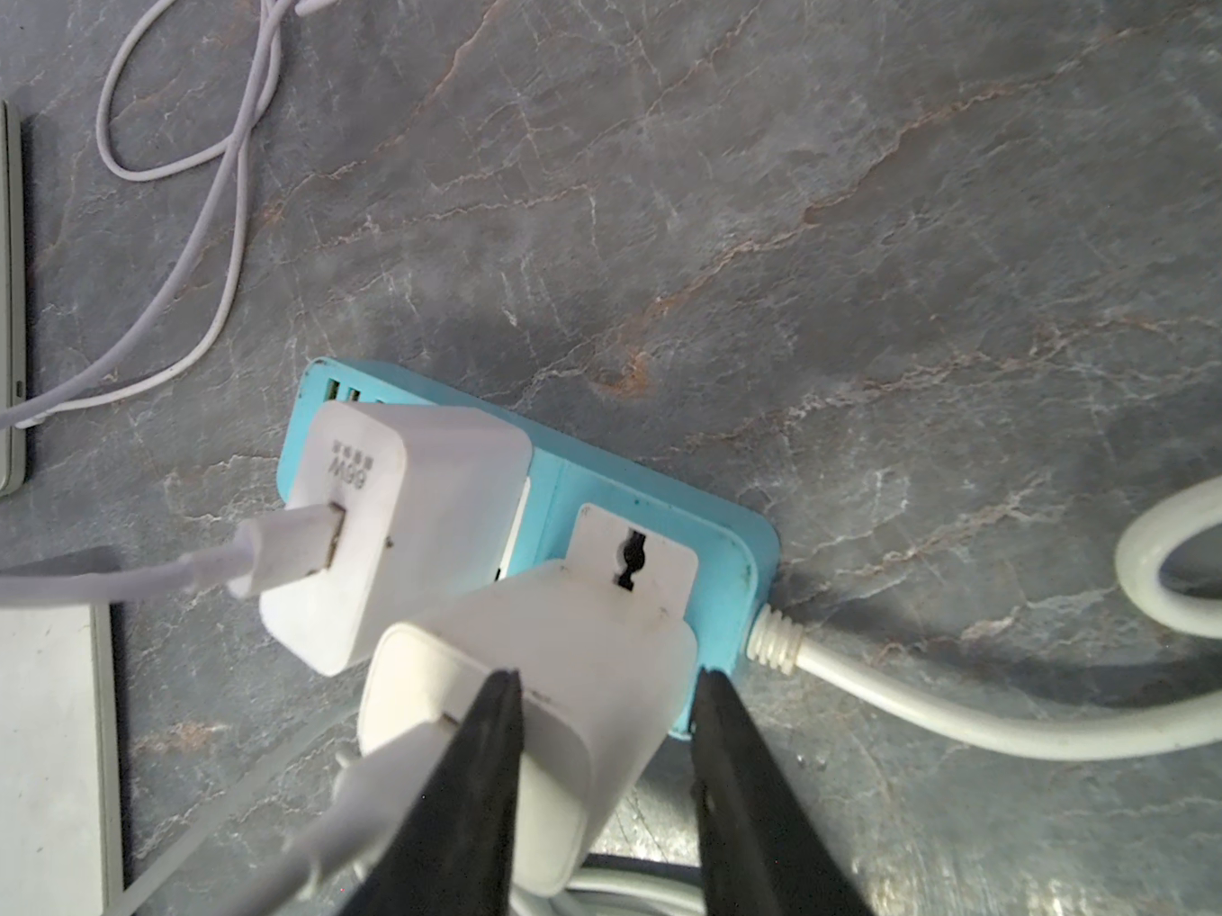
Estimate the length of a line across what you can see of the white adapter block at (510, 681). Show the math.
Physical span: about 4.6 cm
Edges: (415, 618), (641, 769)
Span in the image = sqrt((641 - 415)^2 + (769 - 618)^2) = 272 px
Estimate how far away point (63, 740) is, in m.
0.274
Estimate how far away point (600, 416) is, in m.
0.191
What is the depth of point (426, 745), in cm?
9.2
